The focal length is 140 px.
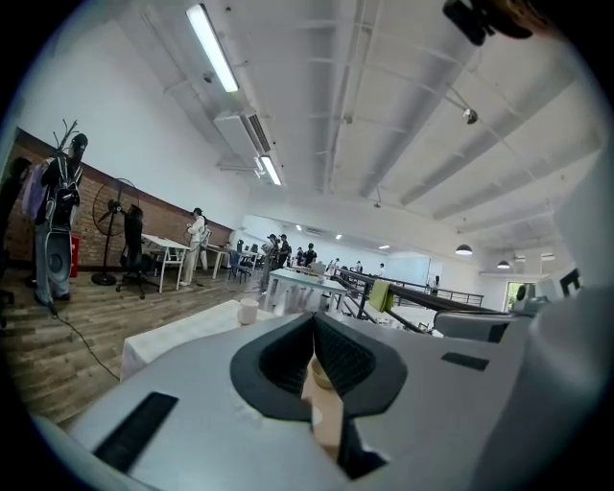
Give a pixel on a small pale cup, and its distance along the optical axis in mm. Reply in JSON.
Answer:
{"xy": [248, 311], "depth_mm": 543}

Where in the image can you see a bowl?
(322,372)

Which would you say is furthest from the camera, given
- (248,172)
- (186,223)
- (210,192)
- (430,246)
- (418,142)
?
(430,246)

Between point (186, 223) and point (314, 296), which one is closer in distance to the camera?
point (186, 223)

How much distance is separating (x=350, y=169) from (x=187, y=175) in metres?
3.729

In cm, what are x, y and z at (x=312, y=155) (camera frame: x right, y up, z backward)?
(7.0, 207.6, -310.6)

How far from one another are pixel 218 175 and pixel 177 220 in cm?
152.2

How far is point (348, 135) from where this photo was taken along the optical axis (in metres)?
2.374

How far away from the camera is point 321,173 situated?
3.737 metres

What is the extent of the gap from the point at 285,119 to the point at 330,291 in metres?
3.079

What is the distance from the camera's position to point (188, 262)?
7.431ft

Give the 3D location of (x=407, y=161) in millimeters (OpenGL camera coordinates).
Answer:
(2211, 1861, -2647)

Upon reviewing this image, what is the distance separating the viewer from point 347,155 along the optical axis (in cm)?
294.5

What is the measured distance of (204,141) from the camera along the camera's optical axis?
232.9 centimetres

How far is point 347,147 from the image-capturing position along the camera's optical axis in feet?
8.787

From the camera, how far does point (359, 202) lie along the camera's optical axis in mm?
4605

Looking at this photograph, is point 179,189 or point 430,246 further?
point 430,246

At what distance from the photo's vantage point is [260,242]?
5554 mm

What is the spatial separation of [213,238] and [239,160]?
7.467 ft
